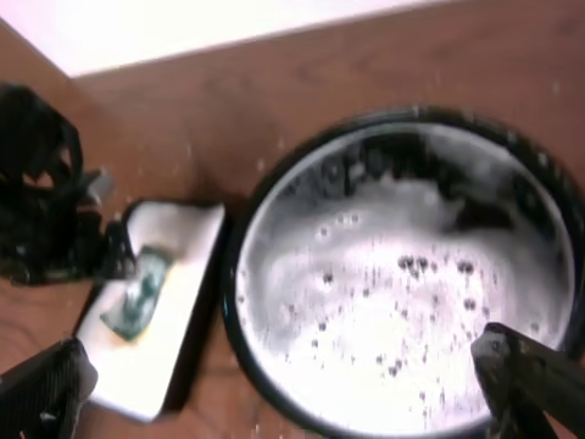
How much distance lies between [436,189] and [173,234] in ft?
1.076

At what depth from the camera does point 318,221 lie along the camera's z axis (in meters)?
0.464

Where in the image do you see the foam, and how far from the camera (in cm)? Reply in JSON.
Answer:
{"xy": [397, 304], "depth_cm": 38.2}

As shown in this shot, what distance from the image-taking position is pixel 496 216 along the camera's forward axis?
1.254 ft

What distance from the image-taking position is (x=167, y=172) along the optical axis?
630 millimetres

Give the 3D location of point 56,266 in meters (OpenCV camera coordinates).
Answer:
(-0.219, 0.043, 0.355)

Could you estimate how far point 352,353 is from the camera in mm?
378

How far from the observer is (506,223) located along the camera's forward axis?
0.375 meters

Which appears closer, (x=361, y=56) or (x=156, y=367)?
(x=156, y=367)

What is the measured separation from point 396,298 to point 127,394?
313mm

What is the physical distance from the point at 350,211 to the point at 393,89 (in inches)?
7.04

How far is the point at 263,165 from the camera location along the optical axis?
54.6 cm

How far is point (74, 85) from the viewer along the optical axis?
941mm

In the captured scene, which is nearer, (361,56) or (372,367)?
(372,367)

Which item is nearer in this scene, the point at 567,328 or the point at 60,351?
the point at 60,351

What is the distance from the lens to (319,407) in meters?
0.368

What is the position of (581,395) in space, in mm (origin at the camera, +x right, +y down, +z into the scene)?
(47, 29, 66)

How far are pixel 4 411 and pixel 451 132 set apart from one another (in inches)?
17.56
